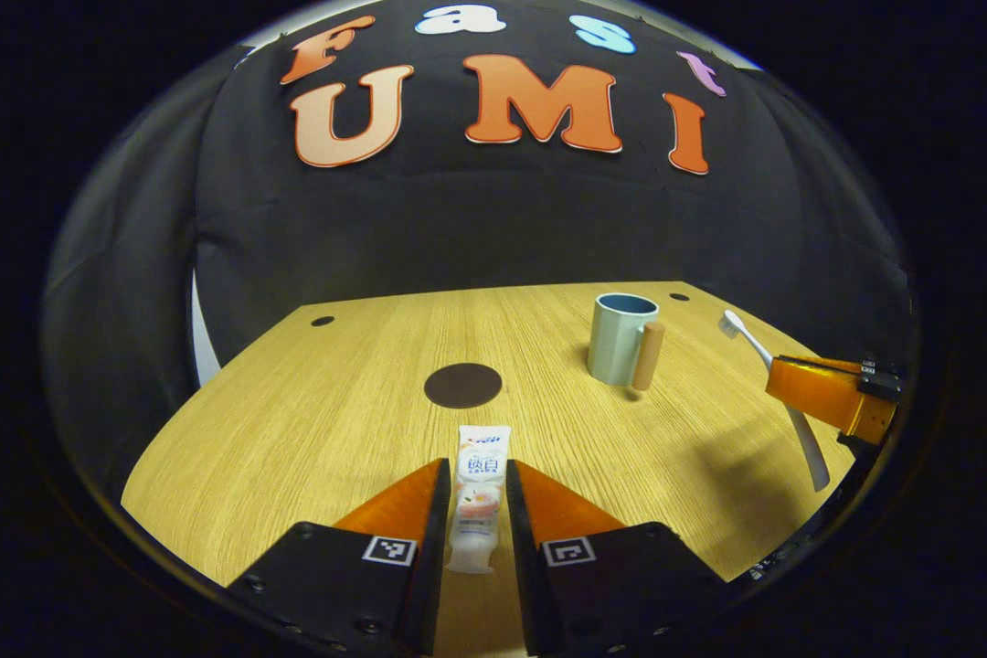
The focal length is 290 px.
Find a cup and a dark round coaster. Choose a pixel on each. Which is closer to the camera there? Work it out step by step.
Cup: at (626, 327), depth ~ 29.1 cm
Dark round coaster: at (463, 385), depth ~ 35.4 cm
Compare the depths: 29.1 < 35.4
Closer to the camera: cup
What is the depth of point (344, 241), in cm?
64.5
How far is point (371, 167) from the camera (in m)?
0.539
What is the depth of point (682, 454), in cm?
20.5
